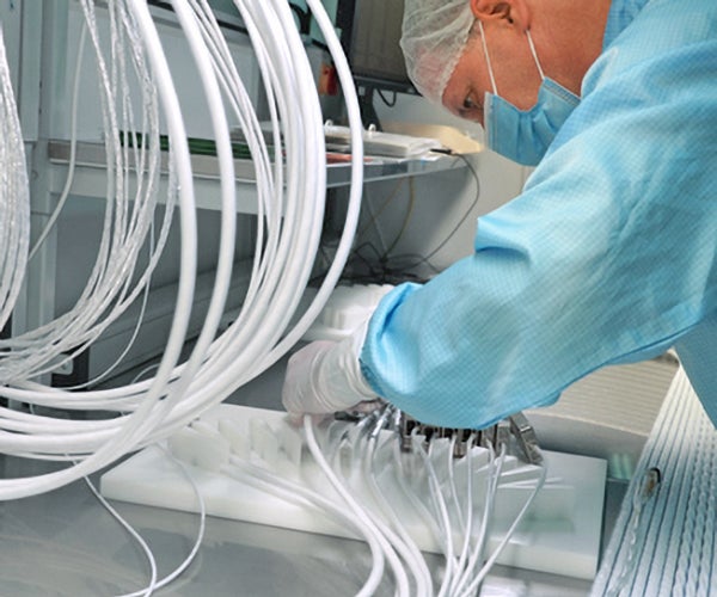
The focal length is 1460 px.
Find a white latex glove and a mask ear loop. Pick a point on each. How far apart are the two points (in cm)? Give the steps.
White latex glove: pixel (326, 377), depth ≈ 173.1 cm
Mask ear loop: pixel (488, 57), depth ≈ 179.6 cm
Offset in the image plane ≈ 43.8 cm
Depth offset = 179.6 - 173.1 = 6.5 cm
Distance = sqrt(offset in the image plane^2 + depth offset^2) = sqrt(43.8^2 + 6.5^2) = 44.3 cm
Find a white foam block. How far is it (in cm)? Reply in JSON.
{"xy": [287, 455], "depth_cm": 177.9}
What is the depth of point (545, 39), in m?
1.732
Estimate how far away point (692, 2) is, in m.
1.504
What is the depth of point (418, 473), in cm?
177.8
